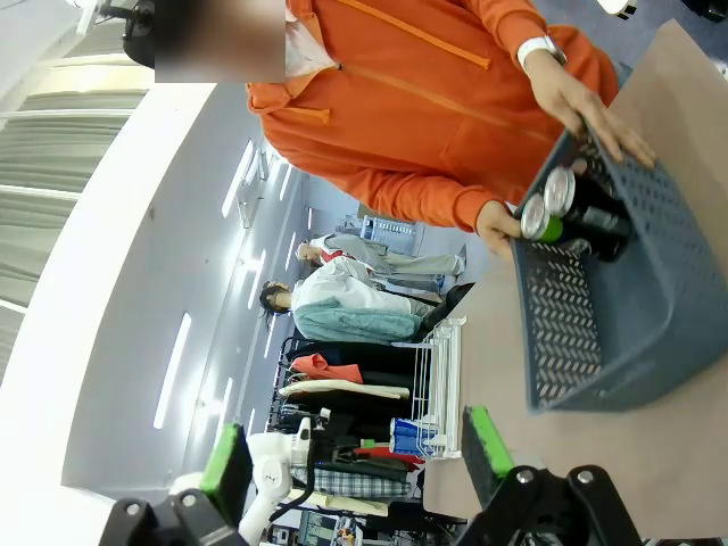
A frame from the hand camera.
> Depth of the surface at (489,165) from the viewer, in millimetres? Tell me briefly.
The z-distance from the camera to the surface at (489,165) is 699 mm.
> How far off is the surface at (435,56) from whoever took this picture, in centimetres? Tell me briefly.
The range from the camera to the surface at (435,56) is 57.3 cm.
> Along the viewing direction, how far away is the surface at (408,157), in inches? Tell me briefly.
The surface at (408,157) sits 27.3 in from the camera.
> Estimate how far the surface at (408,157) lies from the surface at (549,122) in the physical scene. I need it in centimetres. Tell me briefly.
From the surface at (549,122) to the surface at (408,157) it is 25.8 cm.
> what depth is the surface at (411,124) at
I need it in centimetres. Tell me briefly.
From the viewpoint of this photo, the surface at (411,124) is 65.0 cm away.
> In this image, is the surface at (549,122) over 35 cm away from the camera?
yep
